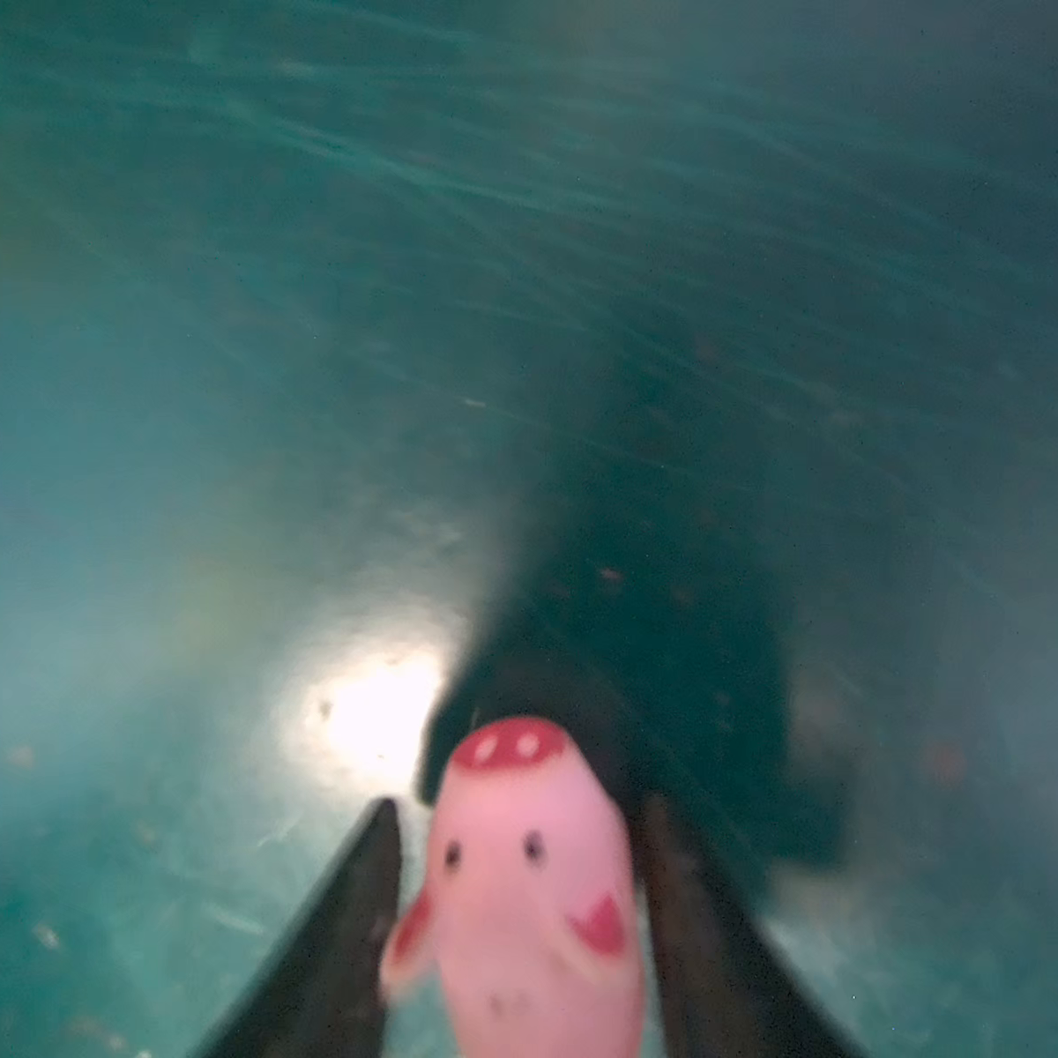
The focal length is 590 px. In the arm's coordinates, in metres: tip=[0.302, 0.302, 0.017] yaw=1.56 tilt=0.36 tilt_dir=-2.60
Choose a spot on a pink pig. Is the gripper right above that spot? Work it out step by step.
Pink pig: pixel (525, 923)
Spot straight below the gripper: (508, 827)
Offset right in the picture ~ 0.006 m
Offset up in the picture ~ 0.002 m
Picture right, in the arm's axes = (cos(yaw), sin(yaw)) = (cos(1.56), sin(1.56)) = (0.011, 1.000)
Picture up, in the arm's axes = (-sin(yaw), cos(yaw)) = (-1.000, 0.011)
Move = offset right * picture right + offset up * picture up = 0.006 * (0.011, 1.000) + 0.002 * (-1.000, 0.011) = (-0.002, 0.006) m
Goal = tip + move = (0.302, 0.302) + (-0.002, 0.006) = (0.300, 0.308) m
Length of the move = sqrt((-0.002)**2 + 0.006**2) = 0.006 m
Lined up (within 0.02 m)? 0.006 < 0.02, so yes
